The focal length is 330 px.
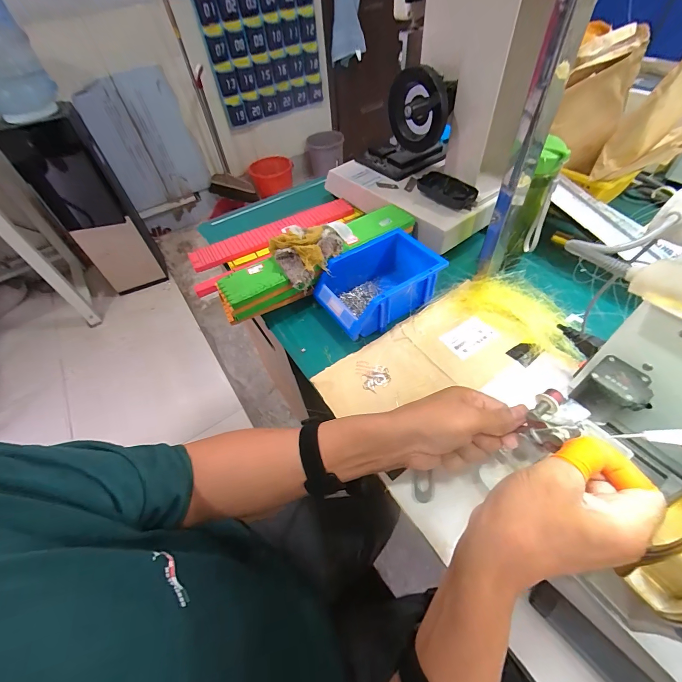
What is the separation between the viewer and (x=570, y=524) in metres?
0.198

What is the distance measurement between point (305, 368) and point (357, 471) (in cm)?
19.9

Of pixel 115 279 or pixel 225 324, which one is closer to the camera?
pixel 225 324

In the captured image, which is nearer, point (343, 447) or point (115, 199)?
point (343, 447)

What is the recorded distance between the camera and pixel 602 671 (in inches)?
10.43

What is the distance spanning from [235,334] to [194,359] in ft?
1.025

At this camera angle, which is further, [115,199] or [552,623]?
[115,199]

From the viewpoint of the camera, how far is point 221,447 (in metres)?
0.349

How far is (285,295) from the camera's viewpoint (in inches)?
21.07

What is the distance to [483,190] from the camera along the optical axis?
0.598 m

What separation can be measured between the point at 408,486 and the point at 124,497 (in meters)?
0.278

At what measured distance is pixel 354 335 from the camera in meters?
0.476

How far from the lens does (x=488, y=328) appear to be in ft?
1.639

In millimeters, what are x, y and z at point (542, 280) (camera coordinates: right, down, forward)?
(333, -101, 543)

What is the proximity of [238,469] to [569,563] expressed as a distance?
277 mm

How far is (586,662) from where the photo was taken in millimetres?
269

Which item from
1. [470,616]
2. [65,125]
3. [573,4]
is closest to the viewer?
[470,616]

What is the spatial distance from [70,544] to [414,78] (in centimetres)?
71.2

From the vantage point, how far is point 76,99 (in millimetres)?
1578

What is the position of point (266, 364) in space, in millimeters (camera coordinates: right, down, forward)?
(-310, 98, 1375)

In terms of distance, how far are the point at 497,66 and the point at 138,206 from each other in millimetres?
2423

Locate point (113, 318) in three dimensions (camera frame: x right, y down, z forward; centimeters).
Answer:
(-123.0, -12.4, 177.4)

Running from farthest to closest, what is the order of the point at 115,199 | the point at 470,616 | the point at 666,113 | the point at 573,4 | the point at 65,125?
1. the point at 115,199
2. the point at 65,125
3. the point at 666,113
4. the point at 573,4
5. the point at 470,616
